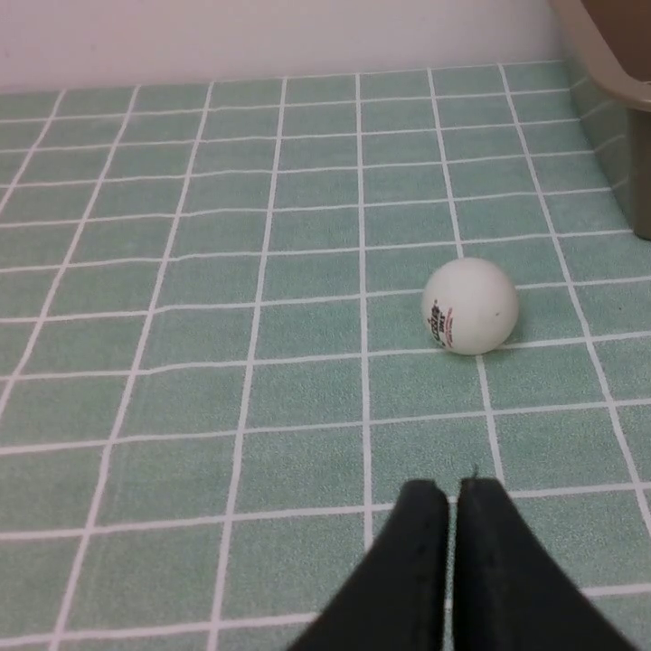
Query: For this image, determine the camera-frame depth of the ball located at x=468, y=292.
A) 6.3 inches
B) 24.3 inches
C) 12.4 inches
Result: C
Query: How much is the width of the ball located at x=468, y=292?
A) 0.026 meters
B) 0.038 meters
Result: B
